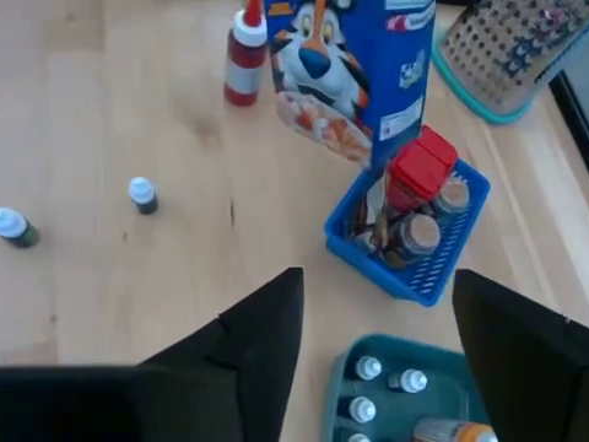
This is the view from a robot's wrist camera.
Imagine someone sliding the teal tray @ (449, 399) over to the white cap @ (7, 222). Right or left, in the image?
left

vertically in the picture, does the teal tray @ (449, 399) go down or up to reach the white cap @ (7, 222)?
up

